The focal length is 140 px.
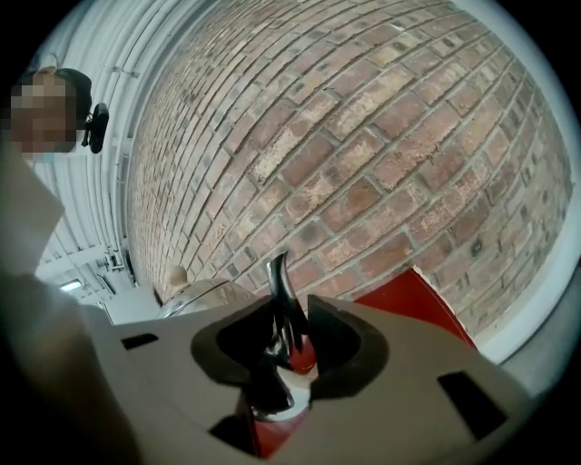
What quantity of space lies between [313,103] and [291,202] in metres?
0.20

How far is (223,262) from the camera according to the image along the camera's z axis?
1.292 ft

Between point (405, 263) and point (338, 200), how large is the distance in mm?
175

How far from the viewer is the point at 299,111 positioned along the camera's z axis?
0.722ft

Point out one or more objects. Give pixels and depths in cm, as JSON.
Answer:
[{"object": "dark metal spout", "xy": [283, 309], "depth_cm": 9.9}]

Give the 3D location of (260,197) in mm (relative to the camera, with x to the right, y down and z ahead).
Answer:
(-63, -72, 294)

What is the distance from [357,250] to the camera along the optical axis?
0.24 m

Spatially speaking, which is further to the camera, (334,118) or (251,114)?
(251,114)

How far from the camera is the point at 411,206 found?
7.33 inches

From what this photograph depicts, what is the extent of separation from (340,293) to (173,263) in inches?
30.53

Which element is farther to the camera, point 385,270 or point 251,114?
point 251,114

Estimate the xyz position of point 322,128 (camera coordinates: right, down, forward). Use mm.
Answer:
(60, -186, 214)

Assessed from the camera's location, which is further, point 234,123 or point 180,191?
point 180,191

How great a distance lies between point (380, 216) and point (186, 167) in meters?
0.57

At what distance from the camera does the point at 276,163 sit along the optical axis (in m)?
0.26

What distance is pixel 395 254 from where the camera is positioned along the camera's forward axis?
21.2 centimetres

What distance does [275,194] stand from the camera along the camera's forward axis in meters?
0.28

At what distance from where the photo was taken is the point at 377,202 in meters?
0.21
